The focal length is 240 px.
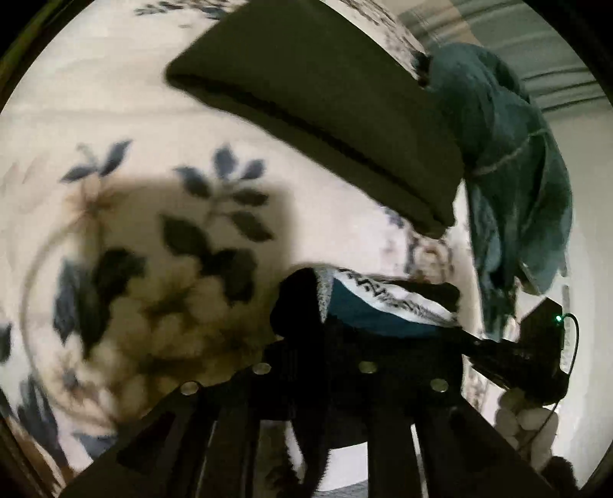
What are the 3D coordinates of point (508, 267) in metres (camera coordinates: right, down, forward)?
(0.497, 0.028, 0.434)

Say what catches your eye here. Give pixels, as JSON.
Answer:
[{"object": "folded dark olive garment", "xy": [326, 99]}, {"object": "cream floral bedspread", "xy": [115, 126]}, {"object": "small knitted garment", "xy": [368, 307]}, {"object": "teal cloth", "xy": [513, 180]}]

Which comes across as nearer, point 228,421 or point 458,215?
point 228,421

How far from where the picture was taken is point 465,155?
0.367 metres

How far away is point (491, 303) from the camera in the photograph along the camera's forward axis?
0.426 metres

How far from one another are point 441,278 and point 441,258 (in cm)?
2.9

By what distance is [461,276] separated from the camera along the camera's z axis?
34.5 cm

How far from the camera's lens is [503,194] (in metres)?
0.377

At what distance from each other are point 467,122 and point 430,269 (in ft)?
1.018

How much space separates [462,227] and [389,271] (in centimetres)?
24.9

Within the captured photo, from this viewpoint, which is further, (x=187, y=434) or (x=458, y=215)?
(x=458, y=215)

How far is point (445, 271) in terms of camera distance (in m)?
0.304

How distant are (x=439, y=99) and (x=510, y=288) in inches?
19.28

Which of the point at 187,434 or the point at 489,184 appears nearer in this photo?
the point at 187,434

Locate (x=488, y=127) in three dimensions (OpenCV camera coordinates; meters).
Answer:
(0.354, -0.254, 0.315)

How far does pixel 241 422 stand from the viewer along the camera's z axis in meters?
0.054

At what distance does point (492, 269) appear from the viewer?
16.34 inches

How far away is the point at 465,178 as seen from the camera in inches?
15.56
